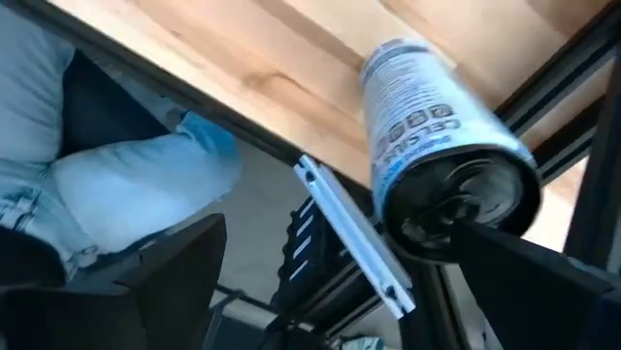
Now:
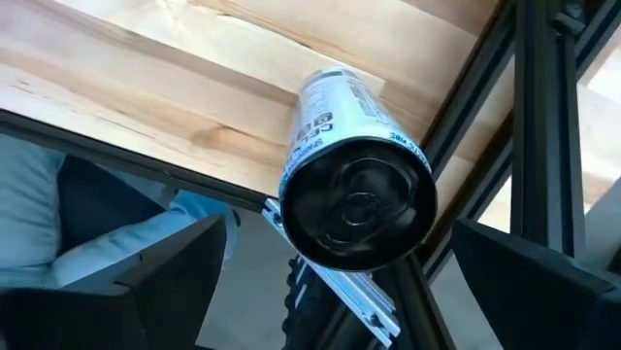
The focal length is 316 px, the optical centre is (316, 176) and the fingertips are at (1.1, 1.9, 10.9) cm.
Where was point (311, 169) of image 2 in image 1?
[431, 164]
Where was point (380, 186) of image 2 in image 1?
[489, 191]
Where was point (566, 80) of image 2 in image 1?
out of view
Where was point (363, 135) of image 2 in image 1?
[495, 143]
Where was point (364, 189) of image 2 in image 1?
[473, 192]
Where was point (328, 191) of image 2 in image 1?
[438, 187]
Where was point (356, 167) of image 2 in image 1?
[474, 171]
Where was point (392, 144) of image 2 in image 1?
[519, 157]
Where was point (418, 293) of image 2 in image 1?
[438, 278]
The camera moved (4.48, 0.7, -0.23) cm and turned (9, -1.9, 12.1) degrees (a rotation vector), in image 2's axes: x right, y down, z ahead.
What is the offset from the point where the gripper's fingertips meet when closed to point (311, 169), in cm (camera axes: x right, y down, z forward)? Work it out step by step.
Same point in image 1: (431, 164)
Lens distortion: small
Without the rotation = (431, 164) rotated by (-9, 1.9, -12.1) degrees = (443, 188)
Shift in x = 443 − 311 = 132 px
Pixels from centre = 443 − 316 = 127 px
Depth = (focal length × move right − pixels from centre × move ahead) ÷ shift = (316 × 4.48 − 127 × (-0.23)) ÷ 132 = (1415.68 − (-29.21)) ÷ 132 = 1444.89 ÷ 132 = 10.9 cm
Right of the camera = (x − centre x) × depth ÷ focal length = (311 − 316) × 10.9 ÷ 316 = -0.2 cm
Down from the camera = (y − centre y) × depth ÷ focal length = (169 − 176) × 10.9 ÷ 316 = -0.2 cm
Offset = (right, down, depth) − fingertips = (-0.2, -0.2, 10.9) − (1.1, 1.9, 10.9) = (-1.3, -2.1, 0.0) cm
Between the fingers? no
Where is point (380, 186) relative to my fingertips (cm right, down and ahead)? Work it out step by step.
Same point in image 1: (489, 191)
Lens distortion: small
Without the rotation = (489, 191) rotated by (-9, 1.9, -12.1) degrees = (509, 203)
Shift in x = 509 − 380 = 129 px
Pixels from centre = 509 − 316 = 193 px
Depth = (focal length × move right − pixels from centre × move ahead) ÷ shift = (316 × 4.48 − 193 × (-0.23)) ÷ 129 = (1415.68 − (-44.39)) ÷ 129 = 1460.07 ÷ 129 = 11.3 cm
Right of the camera = (x − centre x) × depth ÷ focal length = (380 − 316) × 11.3 ÷ 316 = 2.3 cm
Down from the camera = (y − centre y) × depth ÷ focal length = (186 − 176) × 11.3 ÷ 316 = 0.4 cm
Offset = (right, down, depth) − fingertips = (2.3, 0.4, 11.3) − (1.1, 1.9, 10.9) = (1.2, -1.5, 0.4) cm
Between the fingers? maybe
